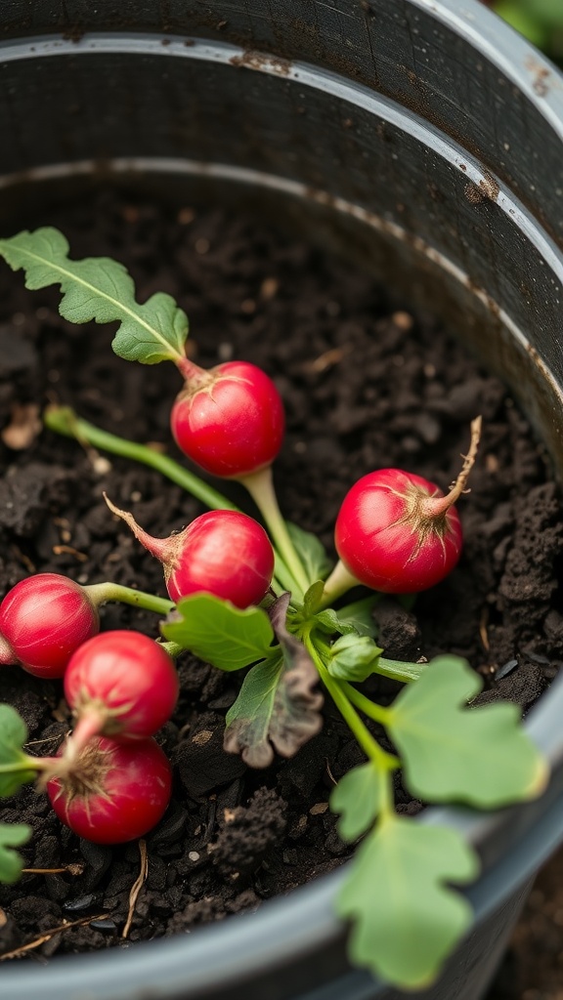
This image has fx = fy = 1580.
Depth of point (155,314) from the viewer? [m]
0.382 m from the camera.
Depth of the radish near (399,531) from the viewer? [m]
0.361 m from the camera.
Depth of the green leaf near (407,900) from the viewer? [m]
0.284 m from the camera.
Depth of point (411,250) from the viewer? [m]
0.427 m from the camera.
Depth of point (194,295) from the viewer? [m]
0.464 m from the camera.
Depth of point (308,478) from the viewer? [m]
0.431 m from the camera.
